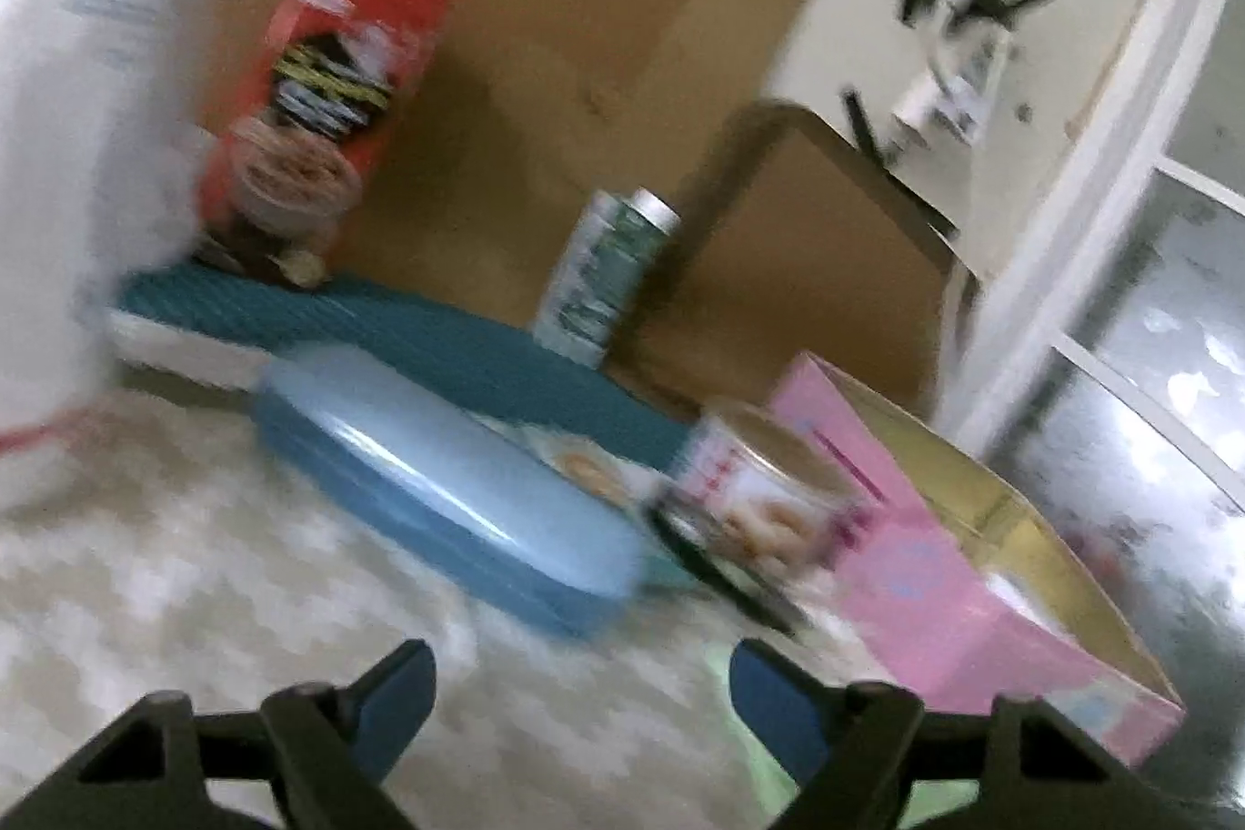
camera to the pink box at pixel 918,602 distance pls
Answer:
29.8 centimetres
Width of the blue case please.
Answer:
4.7 centimetres
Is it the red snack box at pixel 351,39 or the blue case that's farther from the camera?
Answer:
the red snack box
